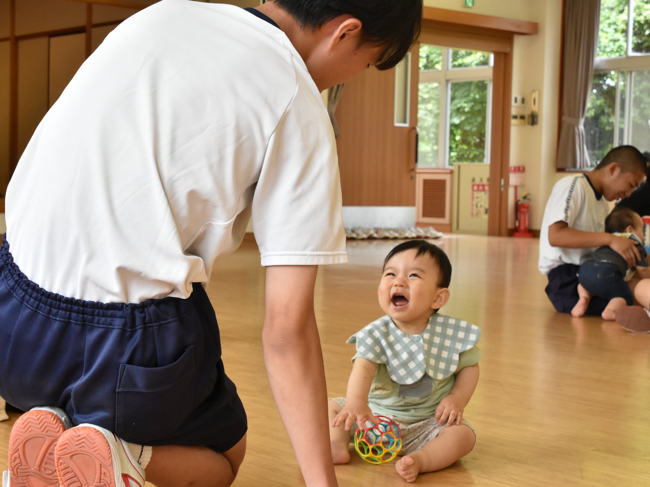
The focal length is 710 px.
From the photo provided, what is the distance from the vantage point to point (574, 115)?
8.55m

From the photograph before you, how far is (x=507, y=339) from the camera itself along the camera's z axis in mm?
2689

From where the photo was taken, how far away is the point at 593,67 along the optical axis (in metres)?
8.63

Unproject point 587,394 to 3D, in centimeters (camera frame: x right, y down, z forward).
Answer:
(72, 42, 196)

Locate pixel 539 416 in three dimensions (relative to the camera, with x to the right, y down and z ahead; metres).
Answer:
(0.53, 0.43, 1.76)

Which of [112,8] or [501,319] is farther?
[112,8]

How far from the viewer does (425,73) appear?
10.4 metres

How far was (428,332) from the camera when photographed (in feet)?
4.98

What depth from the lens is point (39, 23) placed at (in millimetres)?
8012

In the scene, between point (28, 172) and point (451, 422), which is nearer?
point (28, 172)

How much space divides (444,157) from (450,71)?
1245 millimetres

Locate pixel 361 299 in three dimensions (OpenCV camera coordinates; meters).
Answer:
(0.19, 0.28, 3.60)

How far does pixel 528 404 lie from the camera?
1.86 metres

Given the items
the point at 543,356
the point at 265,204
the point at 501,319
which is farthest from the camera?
the point at 501,319

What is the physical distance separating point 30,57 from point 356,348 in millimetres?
7629

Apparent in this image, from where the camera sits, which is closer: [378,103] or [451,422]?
[451,422]

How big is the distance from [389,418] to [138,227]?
0.82 meters

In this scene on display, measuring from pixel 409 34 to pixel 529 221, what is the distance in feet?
27.3

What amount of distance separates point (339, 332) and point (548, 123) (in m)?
6.79

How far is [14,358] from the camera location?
2.86ft

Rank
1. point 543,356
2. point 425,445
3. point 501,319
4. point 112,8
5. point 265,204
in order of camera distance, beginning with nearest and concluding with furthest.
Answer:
point 265,204, point 425,445, point 543,356, point 501,319, point 112,8

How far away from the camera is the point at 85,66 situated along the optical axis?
2.86 ft

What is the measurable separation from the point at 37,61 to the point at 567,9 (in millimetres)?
6276
